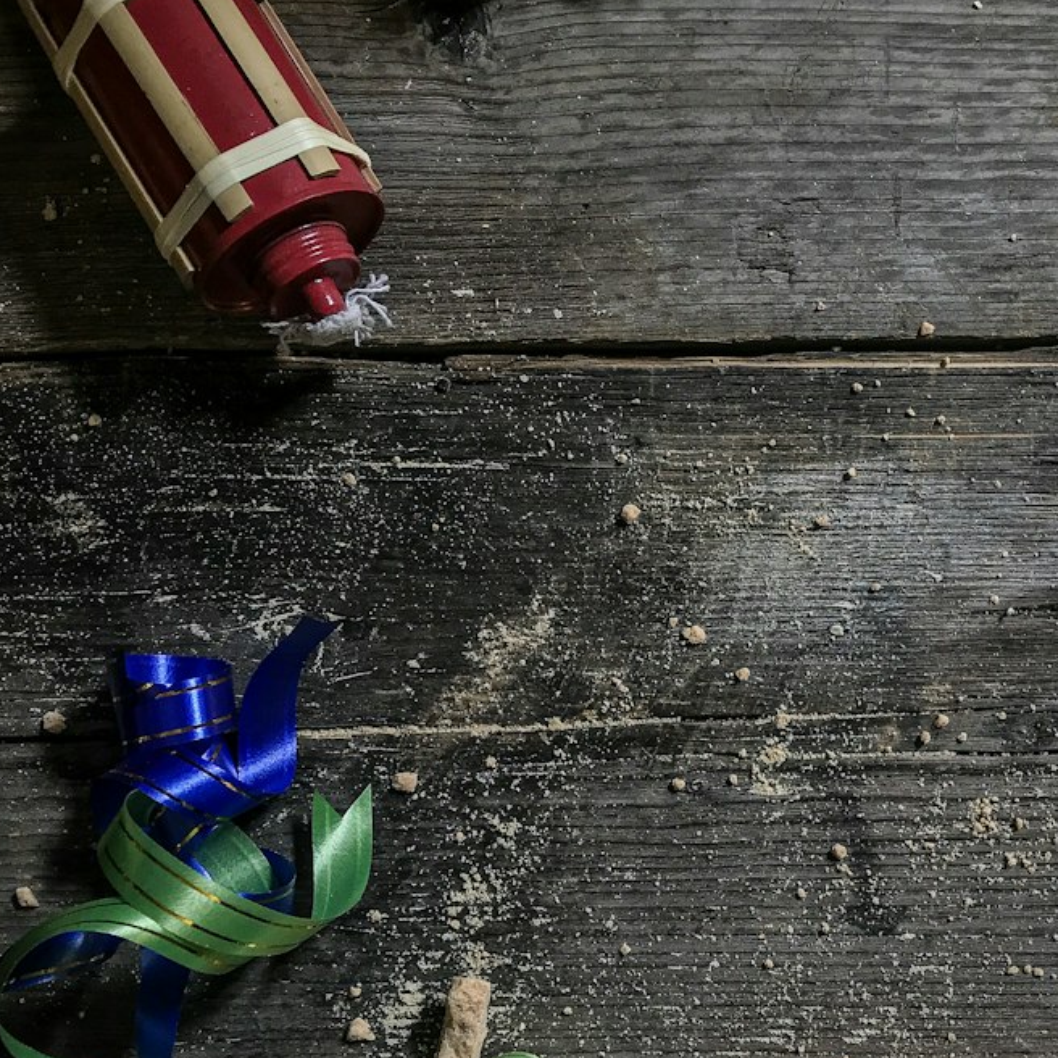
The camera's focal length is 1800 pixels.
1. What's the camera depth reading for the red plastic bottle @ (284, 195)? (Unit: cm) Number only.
45.5
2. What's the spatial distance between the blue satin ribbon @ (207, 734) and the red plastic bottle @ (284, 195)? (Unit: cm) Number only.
14.3
